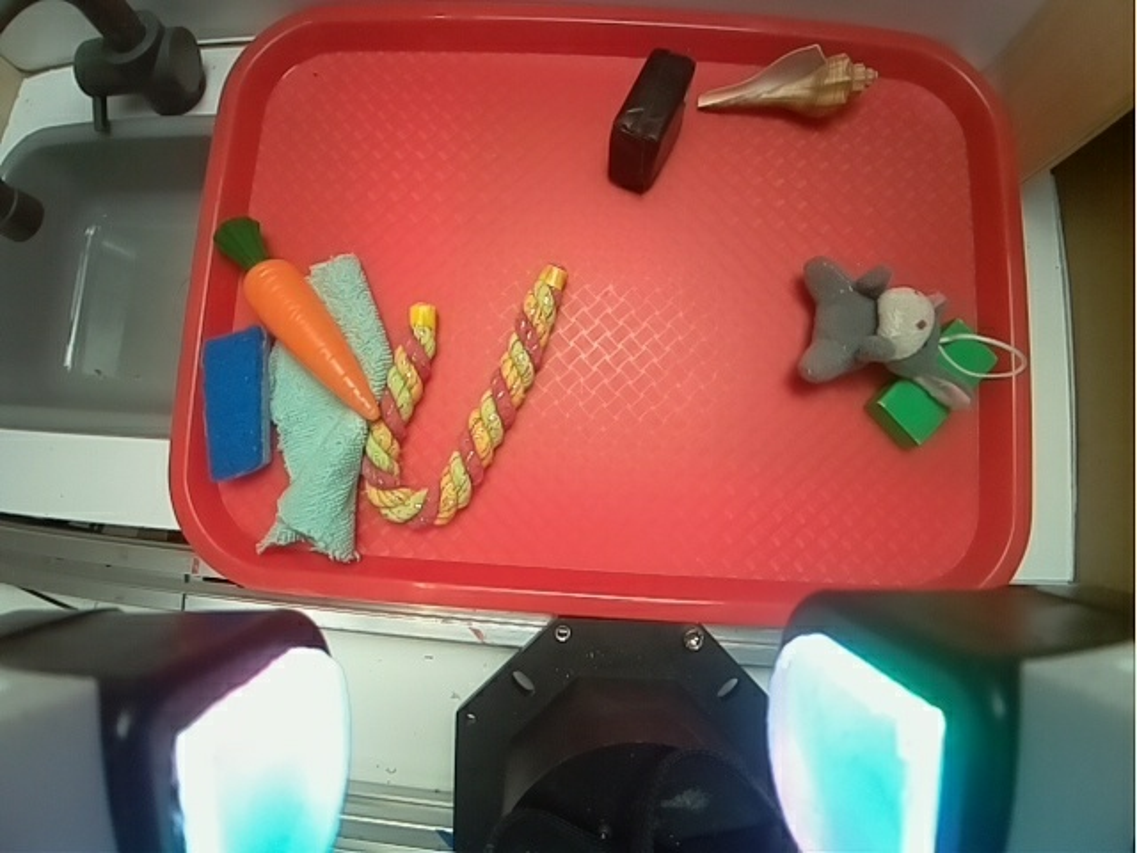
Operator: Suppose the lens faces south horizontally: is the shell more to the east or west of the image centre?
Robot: west
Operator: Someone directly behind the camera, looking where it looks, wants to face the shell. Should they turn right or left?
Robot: right
